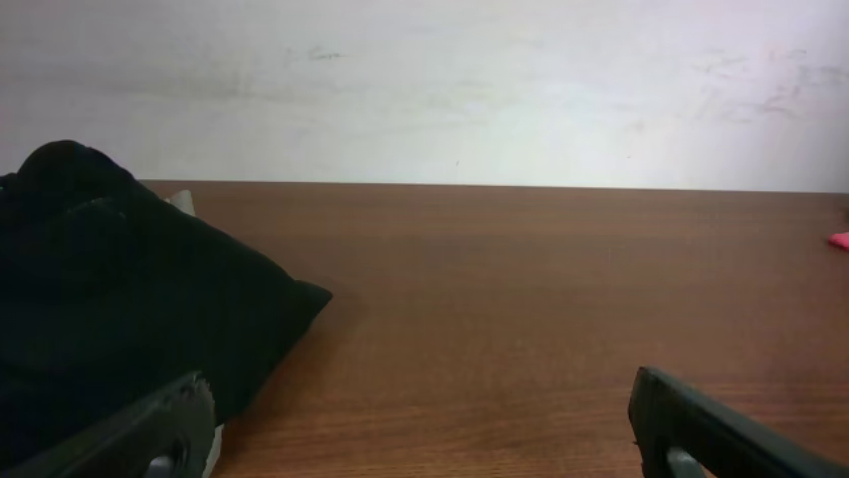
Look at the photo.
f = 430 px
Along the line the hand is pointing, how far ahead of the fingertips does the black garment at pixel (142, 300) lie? I'd say 147 millimetres.
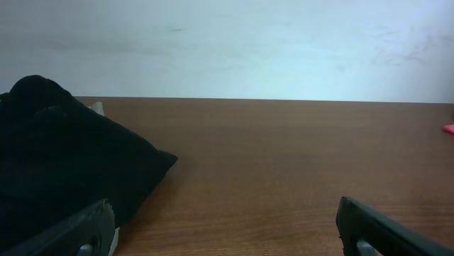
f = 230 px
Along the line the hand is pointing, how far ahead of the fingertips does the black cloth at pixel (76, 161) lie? I'd say 157 millimetres.
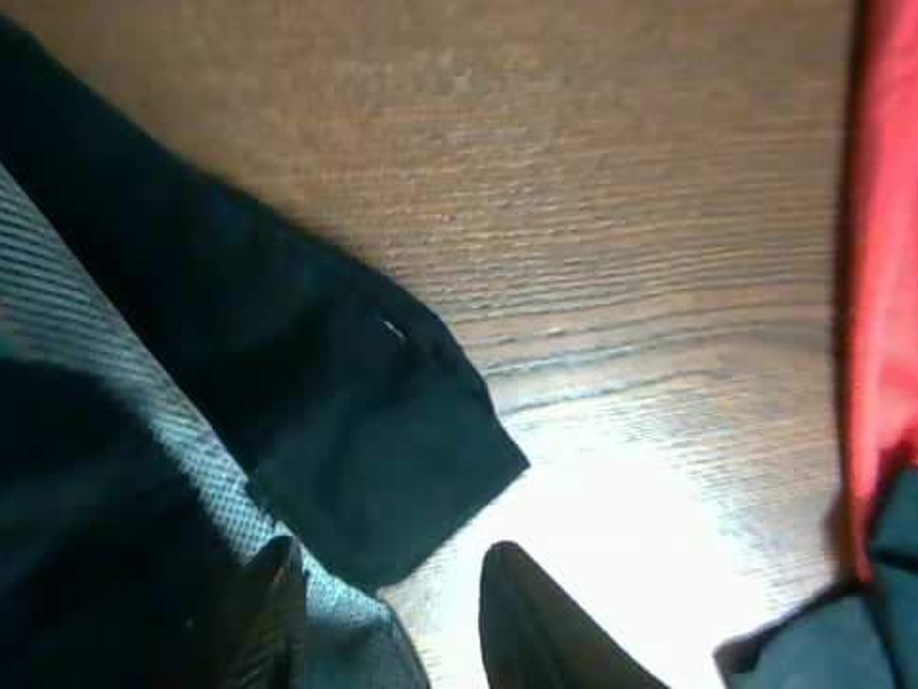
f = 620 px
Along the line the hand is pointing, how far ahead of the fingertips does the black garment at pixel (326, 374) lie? I'd say 80 millimetres.
